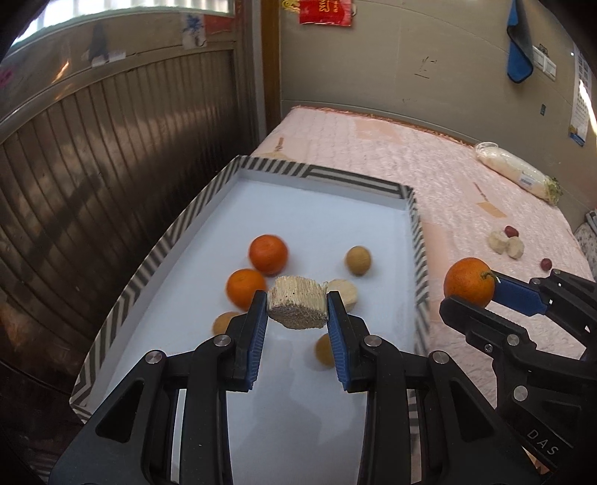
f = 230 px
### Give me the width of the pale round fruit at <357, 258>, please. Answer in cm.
Approximately 2 cm.

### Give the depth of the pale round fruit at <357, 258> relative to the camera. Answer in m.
Somewhere near 0.19 m.

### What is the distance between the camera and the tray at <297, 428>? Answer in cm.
Estimated at 12 cm.

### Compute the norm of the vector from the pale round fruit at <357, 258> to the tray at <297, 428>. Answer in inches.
About 6 in apart.

